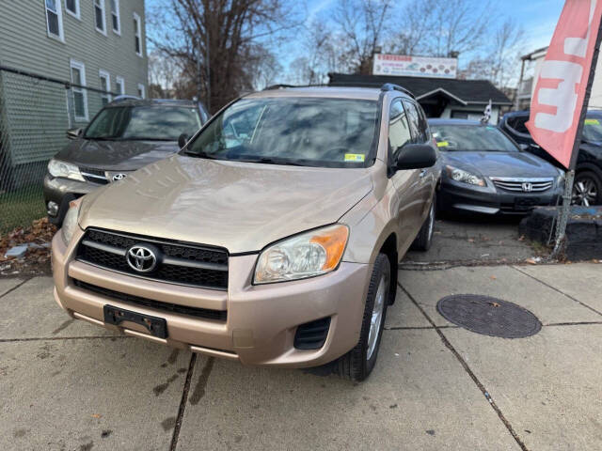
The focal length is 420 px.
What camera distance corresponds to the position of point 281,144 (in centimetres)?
311

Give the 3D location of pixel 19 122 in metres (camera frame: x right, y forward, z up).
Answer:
(-5.67, 8.52, 2.07)

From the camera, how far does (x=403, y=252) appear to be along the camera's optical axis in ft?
11.0

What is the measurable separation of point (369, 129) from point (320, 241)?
137 cm

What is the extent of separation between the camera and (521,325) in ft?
10.9

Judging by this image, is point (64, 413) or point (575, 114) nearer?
point (64, 413)

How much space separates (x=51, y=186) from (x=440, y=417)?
15.0 feet

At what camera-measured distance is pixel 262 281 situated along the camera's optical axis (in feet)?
6.37

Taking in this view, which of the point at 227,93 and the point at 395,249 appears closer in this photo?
the point at 395,249

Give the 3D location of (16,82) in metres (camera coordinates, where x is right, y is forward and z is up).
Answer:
(-5.59, 8.32, 2.82)

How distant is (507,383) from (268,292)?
5.54ft

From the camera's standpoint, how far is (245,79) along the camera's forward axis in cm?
2720

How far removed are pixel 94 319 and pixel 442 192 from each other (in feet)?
17.7

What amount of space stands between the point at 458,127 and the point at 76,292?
7.11m

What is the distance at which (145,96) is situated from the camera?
65.3 ft

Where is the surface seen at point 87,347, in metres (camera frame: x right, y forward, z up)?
(-1.43, 2.84, -0.82)

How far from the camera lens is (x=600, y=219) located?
205 inches

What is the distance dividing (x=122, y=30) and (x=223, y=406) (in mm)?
18453

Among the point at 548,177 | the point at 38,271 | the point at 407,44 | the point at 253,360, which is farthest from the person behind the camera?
the point at 407,44

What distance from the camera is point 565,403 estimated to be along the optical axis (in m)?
2.41

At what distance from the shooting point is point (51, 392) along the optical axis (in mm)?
2383

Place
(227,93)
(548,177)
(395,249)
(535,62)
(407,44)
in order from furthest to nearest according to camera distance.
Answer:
(407,44)
(535,62)
(227,93)
(548,177)
(395,249)

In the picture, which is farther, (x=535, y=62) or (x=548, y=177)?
(x=535, y=62)
